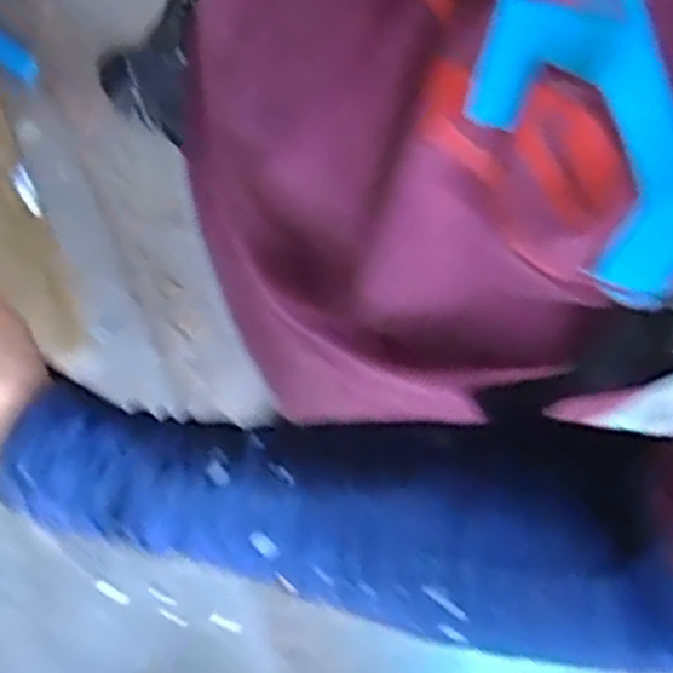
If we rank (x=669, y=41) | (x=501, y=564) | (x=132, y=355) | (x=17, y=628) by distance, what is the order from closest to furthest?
(x=669, y=41), (x=501, y=564), (x=17, y=628), (x=132, y=355)

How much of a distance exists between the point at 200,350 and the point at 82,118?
376 mm

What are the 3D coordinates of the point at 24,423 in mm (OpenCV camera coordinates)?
(-115, 32, 347)

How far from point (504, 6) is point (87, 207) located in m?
1.13

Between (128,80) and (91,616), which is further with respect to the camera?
(128,80)

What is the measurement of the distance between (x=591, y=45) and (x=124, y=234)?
114.3 cm

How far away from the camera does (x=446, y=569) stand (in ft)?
1.09

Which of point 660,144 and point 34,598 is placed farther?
point 34,598

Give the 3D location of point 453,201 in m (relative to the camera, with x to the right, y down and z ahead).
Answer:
(0.036, -0.042, 0.296)

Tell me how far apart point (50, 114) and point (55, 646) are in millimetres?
689

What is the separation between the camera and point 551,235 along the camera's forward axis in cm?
24.5

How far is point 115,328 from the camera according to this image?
48.68 inches

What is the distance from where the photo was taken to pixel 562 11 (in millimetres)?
202

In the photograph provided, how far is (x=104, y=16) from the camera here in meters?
1.33

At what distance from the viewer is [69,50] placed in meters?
1.30

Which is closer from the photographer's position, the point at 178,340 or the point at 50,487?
the point at 50,487

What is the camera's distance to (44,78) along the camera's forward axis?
4.189 feet

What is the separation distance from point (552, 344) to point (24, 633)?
0.93 metres

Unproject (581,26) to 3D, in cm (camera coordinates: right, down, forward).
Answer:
(5.1, -6.5, 19.9)

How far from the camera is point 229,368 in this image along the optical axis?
1251 millimetres

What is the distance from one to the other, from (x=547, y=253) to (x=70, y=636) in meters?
1.00

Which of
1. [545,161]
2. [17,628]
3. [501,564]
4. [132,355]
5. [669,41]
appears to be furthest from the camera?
[132,355]

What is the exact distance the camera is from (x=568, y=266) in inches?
9.95
